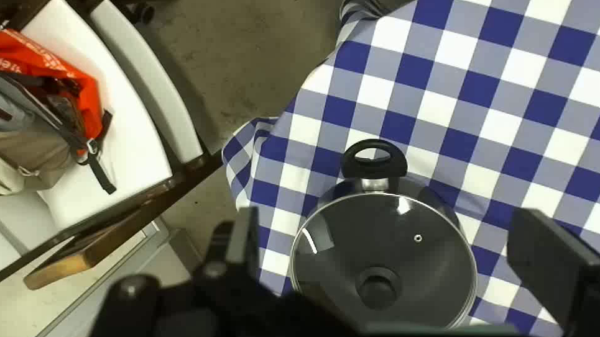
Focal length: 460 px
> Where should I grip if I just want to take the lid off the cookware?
By the knob in the centre.
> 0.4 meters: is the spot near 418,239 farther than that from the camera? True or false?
true
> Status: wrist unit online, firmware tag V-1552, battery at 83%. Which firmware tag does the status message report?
The status message reports firmware tag V-1552.
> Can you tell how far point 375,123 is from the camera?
0.674 meters
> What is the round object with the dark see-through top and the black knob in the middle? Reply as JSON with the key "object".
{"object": "pot with a glass lid"}
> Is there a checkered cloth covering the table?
Yes, a blue and white one.
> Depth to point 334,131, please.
0.690 meters
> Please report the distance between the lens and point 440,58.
0.623 meters
